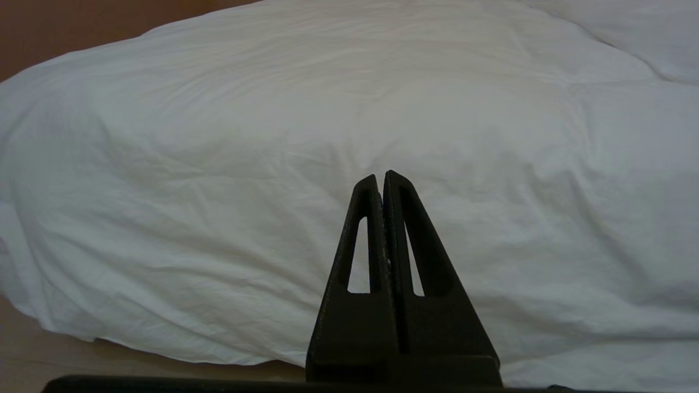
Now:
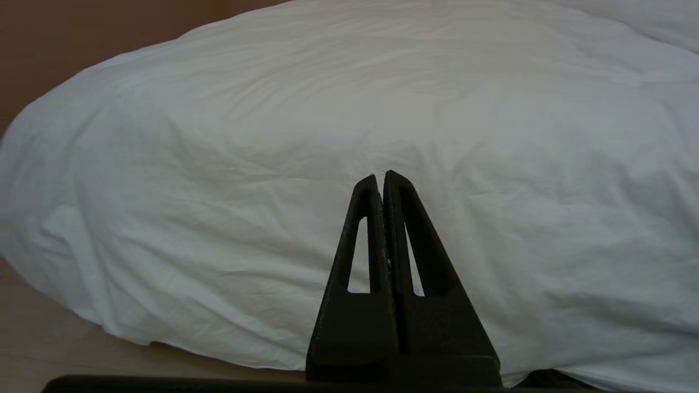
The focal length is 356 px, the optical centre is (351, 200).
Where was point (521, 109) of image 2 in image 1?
[440, 109]
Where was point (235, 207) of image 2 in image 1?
[161, 204]
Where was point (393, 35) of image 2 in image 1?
[347, 35]
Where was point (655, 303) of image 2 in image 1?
[561, 300]
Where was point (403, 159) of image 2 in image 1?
[319, 158]
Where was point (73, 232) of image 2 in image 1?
[8, 229]
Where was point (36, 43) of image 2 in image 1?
[3, 39]
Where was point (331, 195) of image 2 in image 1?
[251, 193]
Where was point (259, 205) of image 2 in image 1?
[184, 202]
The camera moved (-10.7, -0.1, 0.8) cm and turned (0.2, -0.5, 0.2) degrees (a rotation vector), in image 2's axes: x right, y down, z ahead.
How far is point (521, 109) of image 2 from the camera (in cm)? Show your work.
In image 1: (440, 109)
Lens distortion: small
With the camera's turn undone = (440, 109) rotated by (-0.2, 0.5, -0.2) degrees = (443, 110)
Disparity in x = 443 - 521 = -78 px
Pixels from centre = 443 - 351 = 92 px
Depth = (focal length * move right - pixels from centre * move ahead) / disparity = (356 * (-10.7) - 92 * 0.8) / (-78) = (-3809.2 - 73.6) / (-78) = -3882.8 / (-78) = 49.8 cm
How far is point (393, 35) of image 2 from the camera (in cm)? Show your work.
In image 1: (347, 35)
Lens distortion: small
With the camera's turn undone = (347, 35) rotated by (-0.2, 0.5, -0.2) degrees = (350, 37)
Disparity in x = 350 - 393 = -43 px
Pixels from centre = 350 - 351 = -1 px
Depth = (focal length * move right - pixels from centre * move ahead) / disparity = (356 * (-10.7) - (-1) * 0.8) / (-43) = (-3809.2 - (-0.8)) / (-43) = -3808.4 / (-43) = 88.6 cm
